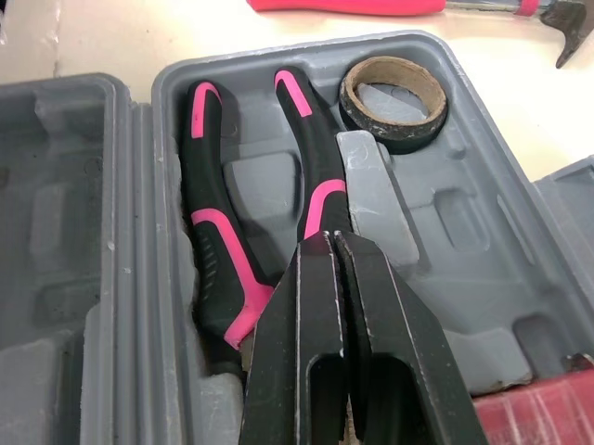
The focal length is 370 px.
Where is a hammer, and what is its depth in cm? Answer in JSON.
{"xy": [568, 16], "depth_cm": 18.1}
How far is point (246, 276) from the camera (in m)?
0.106
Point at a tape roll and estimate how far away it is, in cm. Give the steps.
Location: (403, 138)
Endpoints: (347, 74), (439, 130)
Span in the image = sqrt((439 - 347)^2 + (130 - 74)^2) = 108 px
Real span: about 4.2 cm
Depth = focal length * real span / span in the image = 370 * 4.2 / 108 = 14.4 cm
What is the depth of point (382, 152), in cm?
13.4
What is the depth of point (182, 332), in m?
0.099
